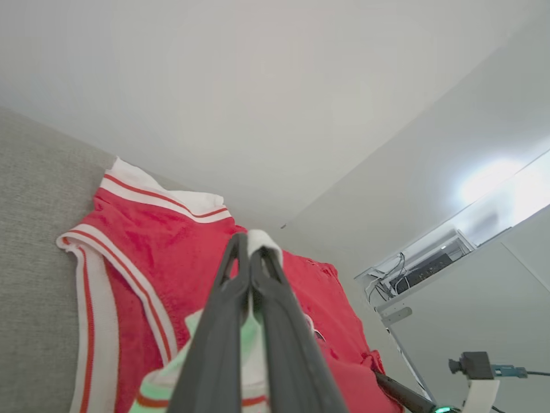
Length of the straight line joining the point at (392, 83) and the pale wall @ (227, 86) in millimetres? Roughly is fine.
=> about 353 millimetres
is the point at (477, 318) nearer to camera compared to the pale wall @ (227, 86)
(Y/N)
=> N
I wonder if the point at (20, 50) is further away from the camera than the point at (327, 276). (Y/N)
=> N
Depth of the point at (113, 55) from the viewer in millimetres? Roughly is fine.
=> about 338 millimetres
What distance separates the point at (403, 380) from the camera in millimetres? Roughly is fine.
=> about 468 millimetres
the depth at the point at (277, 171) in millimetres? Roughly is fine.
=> about 652 millimetres
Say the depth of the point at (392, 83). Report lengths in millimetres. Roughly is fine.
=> about 592 millimetres
